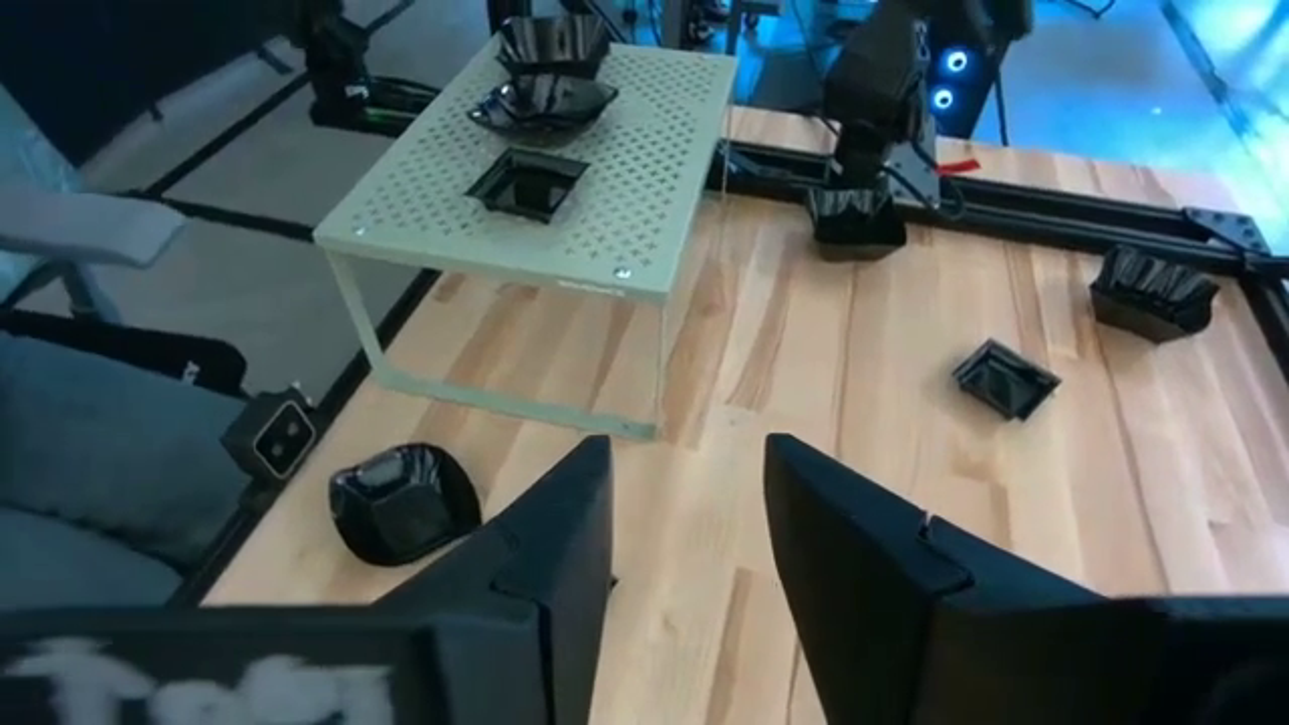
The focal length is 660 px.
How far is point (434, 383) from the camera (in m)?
0.52
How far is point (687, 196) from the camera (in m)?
0.44
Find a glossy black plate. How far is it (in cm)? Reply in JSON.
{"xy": [548, 43], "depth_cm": 52.5}
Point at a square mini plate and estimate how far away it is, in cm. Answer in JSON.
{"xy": [526, 182], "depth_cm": 43.0}
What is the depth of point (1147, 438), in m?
0.49
